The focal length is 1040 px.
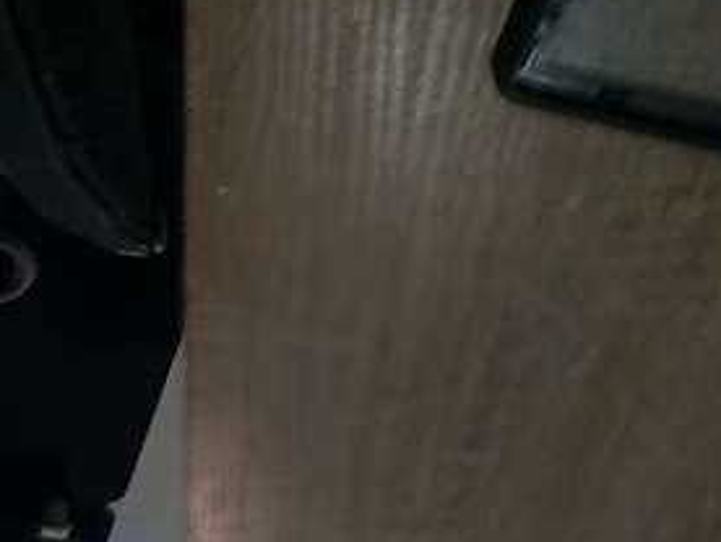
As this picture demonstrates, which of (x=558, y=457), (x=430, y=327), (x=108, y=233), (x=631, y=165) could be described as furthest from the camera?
(x=558, y=457)

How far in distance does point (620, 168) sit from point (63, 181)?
0.150 metres

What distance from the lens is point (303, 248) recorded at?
22.0cm

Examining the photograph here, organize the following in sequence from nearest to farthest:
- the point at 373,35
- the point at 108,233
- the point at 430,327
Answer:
the point at 108,233 → the point at 373,35 → the point at 430,327

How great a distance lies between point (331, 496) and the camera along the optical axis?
28.7 centimetres

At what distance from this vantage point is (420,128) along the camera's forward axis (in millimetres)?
201

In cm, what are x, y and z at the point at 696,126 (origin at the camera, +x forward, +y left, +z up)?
(20.6, -6.7, 2.8)

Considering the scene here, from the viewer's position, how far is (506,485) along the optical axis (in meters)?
0.290

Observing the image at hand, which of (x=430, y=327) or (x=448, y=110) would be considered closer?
(x=448, y=110)

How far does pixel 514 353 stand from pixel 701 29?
3.58 inches

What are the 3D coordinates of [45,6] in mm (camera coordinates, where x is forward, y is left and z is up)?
(74, 22, 18)

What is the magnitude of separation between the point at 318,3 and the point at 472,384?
0.112 m

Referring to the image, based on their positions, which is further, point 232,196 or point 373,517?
point 373,517

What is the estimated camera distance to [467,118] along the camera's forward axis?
0.657 feet

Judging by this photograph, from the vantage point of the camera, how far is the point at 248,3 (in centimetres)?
18.0

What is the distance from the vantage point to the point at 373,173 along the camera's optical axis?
20.8 cm

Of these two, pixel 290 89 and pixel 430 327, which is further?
pixel 430 327

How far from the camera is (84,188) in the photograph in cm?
8.7

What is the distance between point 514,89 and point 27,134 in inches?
5.07

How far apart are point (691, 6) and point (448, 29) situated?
44 millimetres

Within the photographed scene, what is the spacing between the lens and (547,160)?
8.23 inches

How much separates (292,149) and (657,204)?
7.9cm

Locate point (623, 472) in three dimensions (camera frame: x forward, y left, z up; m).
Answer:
(0.291, -0.076, -0.058)
